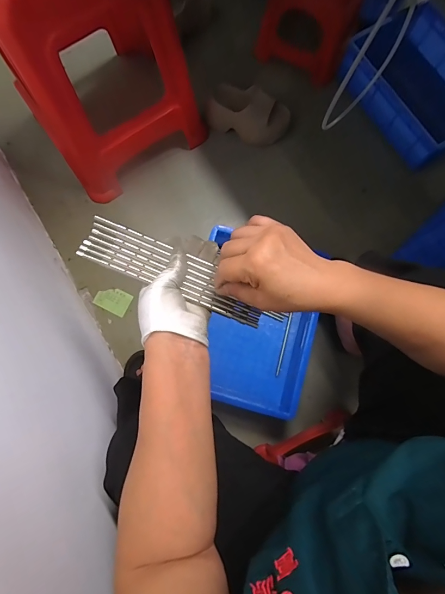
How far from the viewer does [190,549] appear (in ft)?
0.912

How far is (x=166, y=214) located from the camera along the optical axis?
89.1 centimetres

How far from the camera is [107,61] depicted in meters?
0.971

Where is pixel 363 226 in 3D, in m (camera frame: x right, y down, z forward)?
(0.392, -0.196, 0.868)

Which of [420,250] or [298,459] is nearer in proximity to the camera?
[298,459]

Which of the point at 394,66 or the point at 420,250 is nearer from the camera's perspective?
the point at 420,250

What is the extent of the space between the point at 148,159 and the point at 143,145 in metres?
0.127

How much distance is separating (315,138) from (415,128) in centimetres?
25.5

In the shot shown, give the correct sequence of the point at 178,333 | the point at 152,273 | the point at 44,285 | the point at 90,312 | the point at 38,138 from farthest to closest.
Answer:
1. the point at 38,138
2. the point at 90,312
3. the point at 44,285
4. the point at 152,273
5. the point at 178,333

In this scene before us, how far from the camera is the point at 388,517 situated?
8.84 inches

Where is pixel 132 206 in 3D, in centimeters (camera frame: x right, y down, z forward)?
(-25.8, -25.8, 89.5)

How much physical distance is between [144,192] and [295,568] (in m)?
0.887

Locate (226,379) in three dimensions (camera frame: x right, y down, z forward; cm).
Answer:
(0.9, 20.9, 79.8)

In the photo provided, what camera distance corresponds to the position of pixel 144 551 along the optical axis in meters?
0.267

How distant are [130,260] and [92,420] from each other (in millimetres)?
312

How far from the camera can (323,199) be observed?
2.947 feet

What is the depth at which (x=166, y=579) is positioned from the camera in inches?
10.04

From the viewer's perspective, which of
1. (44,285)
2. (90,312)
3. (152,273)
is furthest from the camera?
(90,312)

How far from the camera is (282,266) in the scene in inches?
11.50

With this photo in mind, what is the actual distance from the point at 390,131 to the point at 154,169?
2.285ft

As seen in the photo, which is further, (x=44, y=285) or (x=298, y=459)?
(x=44, y=285)

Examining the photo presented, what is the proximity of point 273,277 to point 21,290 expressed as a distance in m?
0.466

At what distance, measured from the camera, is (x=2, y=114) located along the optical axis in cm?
92.5
